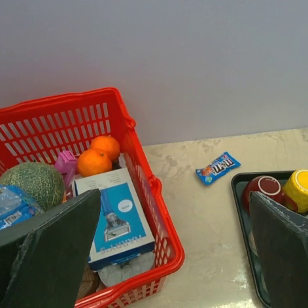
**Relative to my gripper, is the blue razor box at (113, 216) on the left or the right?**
left

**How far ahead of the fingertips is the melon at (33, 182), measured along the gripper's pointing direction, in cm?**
Still 19.3 cm.

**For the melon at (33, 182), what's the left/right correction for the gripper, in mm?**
About 277 mm left, I think.

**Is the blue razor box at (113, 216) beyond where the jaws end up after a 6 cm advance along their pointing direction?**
Yes.

